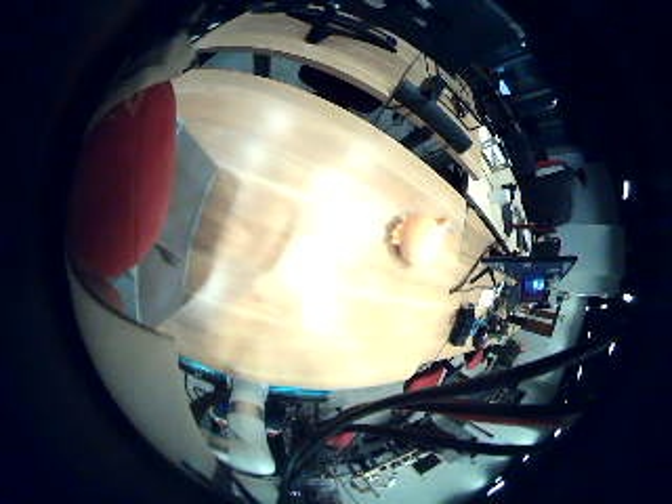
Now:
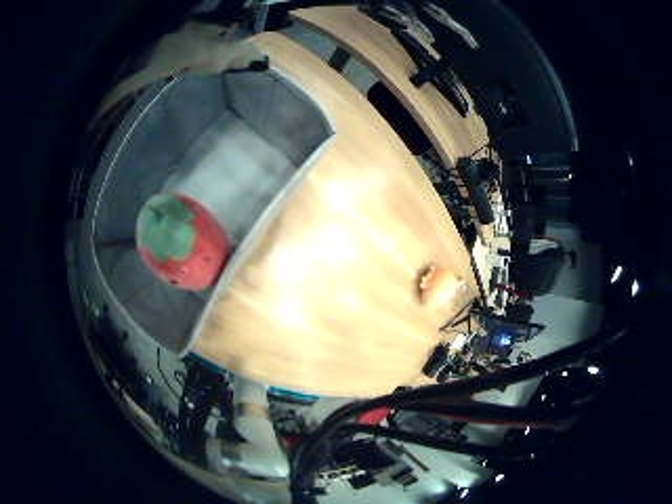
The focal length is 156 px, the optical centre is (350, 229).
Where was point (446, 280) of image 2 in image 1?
[423, 226]
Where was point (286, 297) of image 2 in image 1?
[232, 287]
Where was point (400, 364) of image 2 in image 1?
[413, 341]
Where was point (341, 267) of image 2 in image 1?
[276, 244]
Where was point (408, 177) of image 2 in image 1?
[334, 127]
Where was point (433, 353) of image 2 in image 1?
[457, 319]
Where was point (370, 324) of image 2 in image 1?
[342, 302]
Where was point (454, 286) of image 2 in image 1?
[438, 232]
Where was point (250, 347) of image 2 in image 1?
[224, 345]
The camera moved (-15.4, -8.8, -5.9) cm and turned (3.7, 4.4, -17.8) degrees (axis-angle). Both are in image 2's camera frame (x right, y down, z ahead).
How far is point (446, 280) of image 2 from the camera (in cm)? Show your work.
In image 1: (423, 226)
Lens distortion: too large to triangulate
Depth ≈ 40.2 cm
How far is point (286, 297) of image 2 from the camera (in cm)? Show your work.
In image 1: (232, 287)
Lens distortion: too large to triangulate
Depth ≈ 29.1 cm
